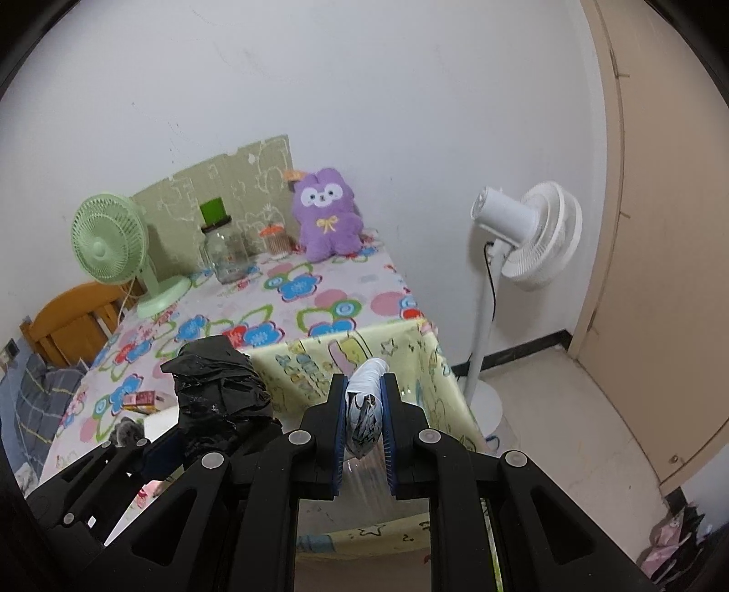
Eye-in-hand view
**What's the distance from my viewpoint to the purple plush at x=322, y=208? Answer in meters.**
0.55 m

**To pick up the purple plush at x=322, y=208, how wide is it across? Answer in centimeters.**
12 cm

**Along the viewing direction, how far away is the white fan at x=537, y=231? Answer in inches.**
21 in

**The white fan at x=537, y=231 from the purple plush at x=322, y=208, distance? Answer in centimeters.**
48 cm

